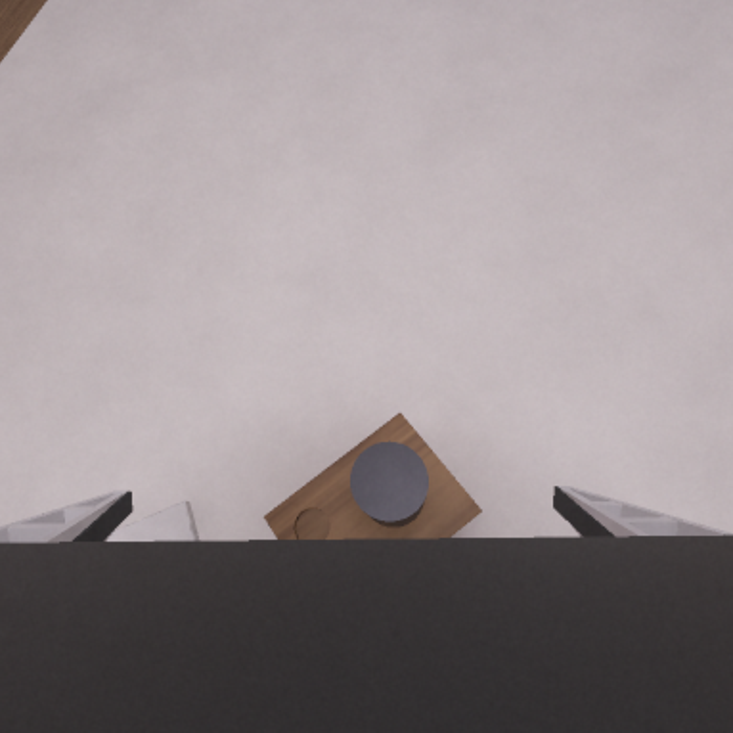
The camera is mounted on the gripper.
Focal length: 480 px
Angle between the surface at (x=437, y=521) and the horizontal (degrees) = 0
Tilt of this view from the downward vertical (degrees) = 22
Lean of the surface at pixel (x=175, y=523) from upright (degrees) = 90
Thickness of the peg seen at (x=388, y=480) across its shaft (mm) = 31
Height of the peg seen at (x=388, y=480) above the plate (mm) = 49
